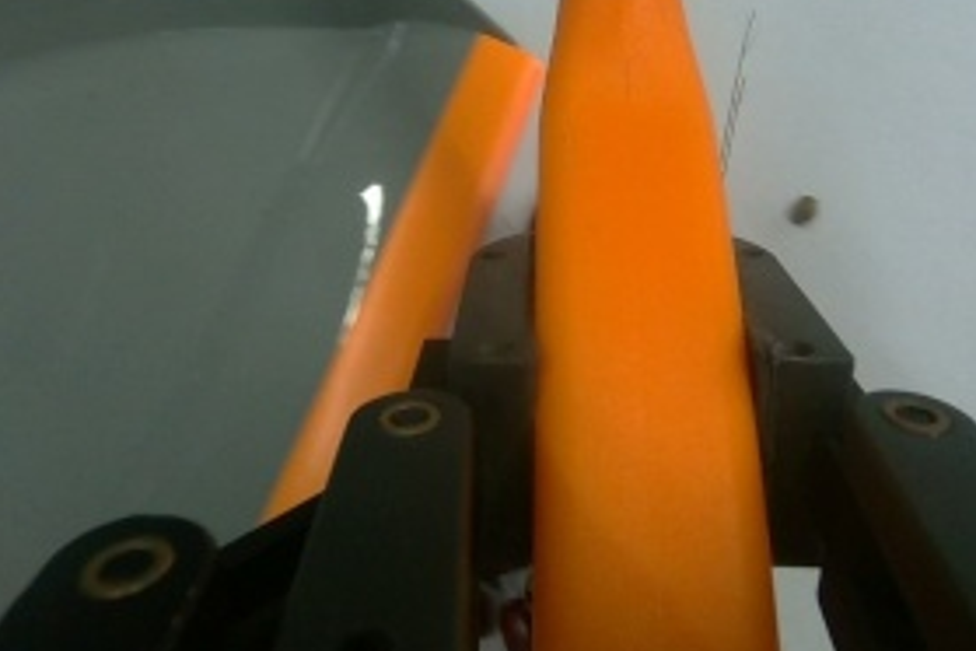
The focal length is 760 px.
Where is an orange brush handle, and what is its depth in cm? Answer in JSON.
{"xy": [655, 603], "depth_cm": 6.8}
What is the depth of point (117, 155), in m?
0.17
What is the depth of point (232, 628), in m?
0.06
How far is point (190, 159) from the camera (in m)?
0.17
